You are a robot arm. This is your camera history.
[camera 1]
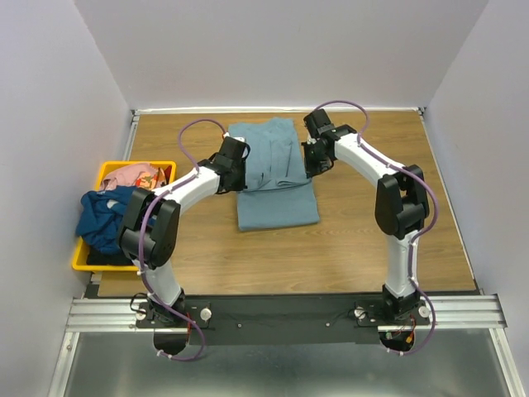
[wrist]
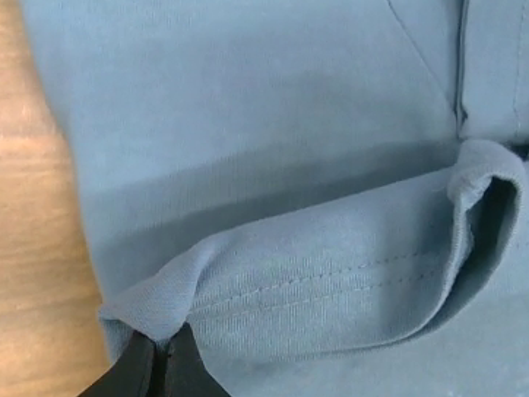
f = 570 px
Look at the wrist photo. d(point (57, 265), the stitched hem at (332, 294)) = 8.9 cm
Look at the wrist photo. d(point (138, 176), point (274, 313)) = 6.0 cm
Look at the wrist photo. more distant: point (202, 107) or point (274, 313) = point (202, 107)
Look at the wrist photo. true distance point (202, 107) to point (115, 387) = 10.3 cm
